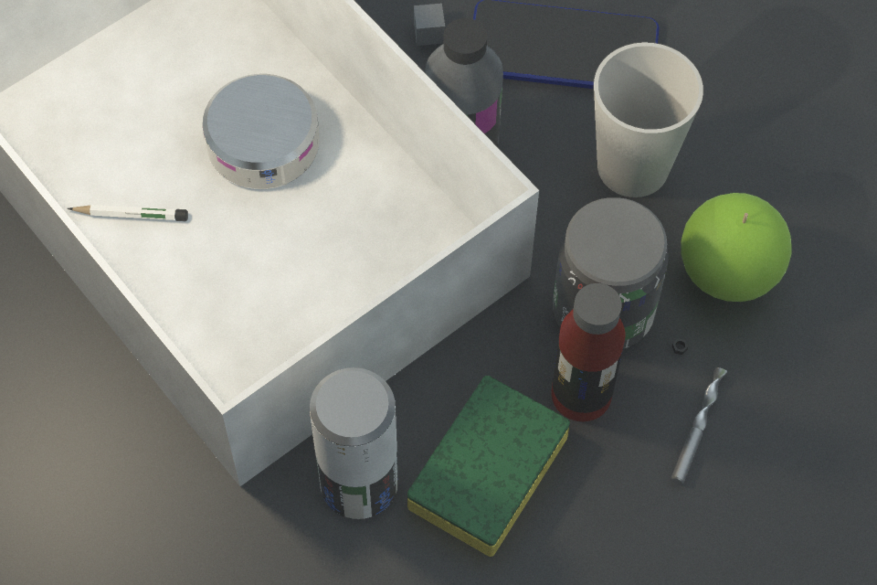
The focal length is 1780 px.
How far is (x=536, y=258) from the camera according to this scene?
1.301 meters

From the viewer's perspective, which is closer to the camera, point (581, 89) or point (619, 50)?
point (619, 50)

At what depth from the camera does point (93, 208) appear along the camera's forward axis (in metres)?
1.305

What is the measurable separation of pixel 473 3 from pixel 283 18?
5.93 inches

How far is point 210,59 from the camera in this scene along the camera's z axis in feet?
4.521

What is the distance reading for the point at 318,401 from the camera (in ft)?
3.605

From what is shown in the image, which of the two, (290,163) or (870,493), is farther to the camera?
(290,163)

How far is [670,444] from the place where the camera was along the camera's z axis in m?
1.232

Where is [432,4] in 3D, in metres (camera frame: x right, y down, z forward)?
(-0.005, -0.224, 1.381)

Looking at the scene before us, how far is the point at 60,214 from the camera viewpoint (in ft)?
3.861

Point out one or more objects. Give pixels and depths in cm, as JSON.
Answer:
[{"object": "cube", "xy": [428, 24], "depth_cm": 137.2}, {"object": "bottle", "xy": [588, 354], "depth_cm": 115.1}]

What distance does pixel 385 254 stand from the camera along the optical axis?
4.258 ft

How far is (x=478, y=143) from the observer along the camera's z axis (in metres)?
1.214

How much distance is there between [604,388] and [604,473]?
0.063m

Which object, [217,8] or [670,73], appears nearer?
[670,73]

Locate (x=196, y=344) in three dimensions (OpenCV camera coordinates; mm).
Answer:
(-171, 37, 1263)

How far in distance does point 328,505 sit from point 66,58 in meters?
0.427

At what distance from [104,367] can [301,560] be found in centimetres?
20.3
